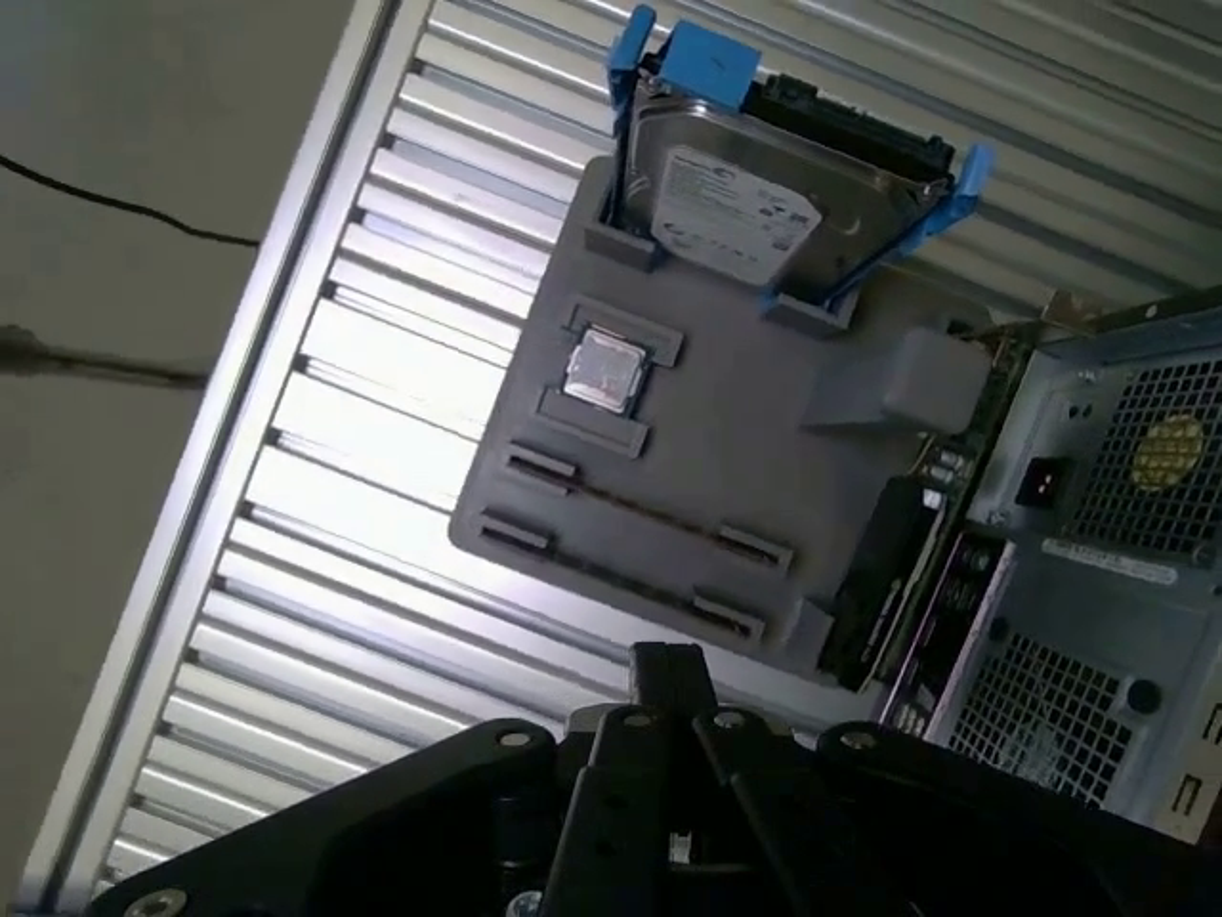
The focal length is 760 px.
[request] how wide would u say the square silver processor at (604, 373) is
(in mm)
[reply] 33 mm or so.
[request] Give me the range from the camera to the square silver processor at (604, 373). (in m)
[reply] It's roughly 0.358 m from the lens.
